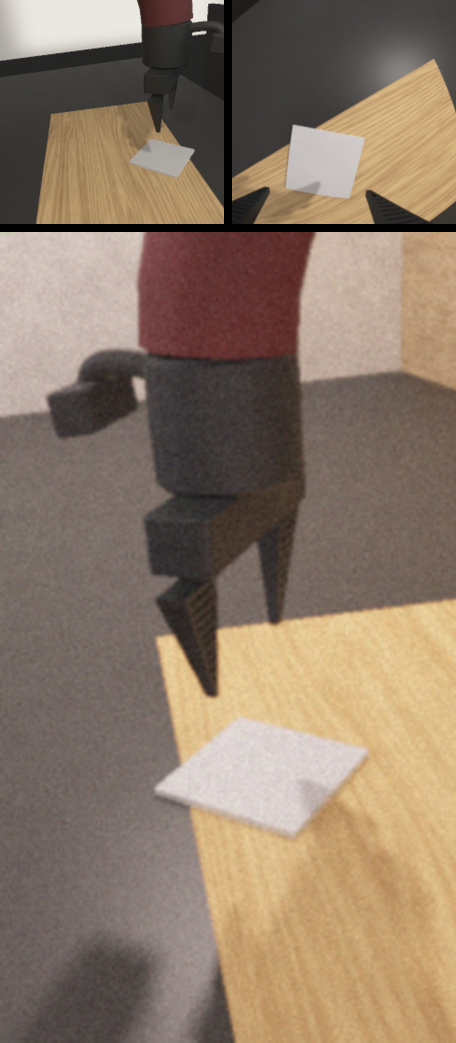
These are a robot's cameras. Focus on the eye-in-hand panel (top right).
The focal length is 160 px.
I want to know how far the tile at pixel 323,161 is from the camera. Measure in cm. About 19.8 cm.
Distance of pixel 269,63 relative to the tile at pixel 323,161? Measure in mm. Just about 144 mm.
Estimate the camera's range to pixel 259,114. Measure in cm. Roughly 19.0 cm.
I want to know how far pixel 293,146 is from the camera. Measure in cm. 19.3 cm or so.
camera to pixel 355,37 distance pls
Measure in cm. 19.5 cm or so.
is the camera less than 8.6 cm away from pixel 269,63 no
